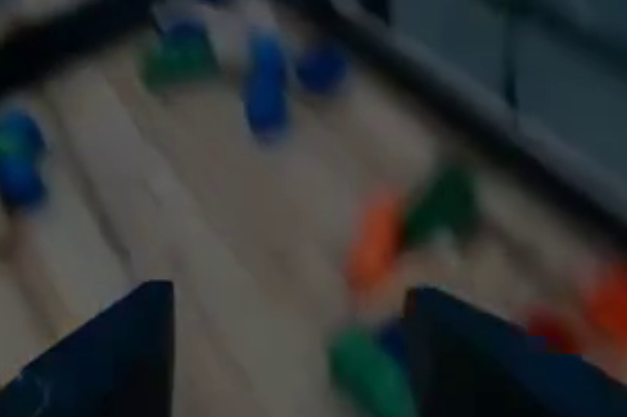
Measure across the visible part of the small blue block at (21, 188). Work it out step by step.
True span ≈ 4.2 cm
Opposite edges: (8, 157), (30, 209)
Span in the image = √((30 - 8)² + (209 - 157)²) = 56 px
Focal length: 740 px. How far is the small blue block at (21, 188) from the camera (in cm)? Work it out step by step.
Distance from the camera = focal length × true span / span in the image = 740 × 4.2 / 56 = 55.5 cm
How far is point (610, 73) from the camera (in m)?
1.744
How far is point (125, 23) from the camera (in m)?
0.700
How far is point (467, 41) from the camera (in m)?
1.921
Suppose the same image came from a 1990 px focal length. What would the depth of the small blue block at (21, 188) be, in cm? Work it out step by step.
Distance from the camera = focal length × true span / span in the image = 1990 × 4.2 / 56 = 149.2 cm
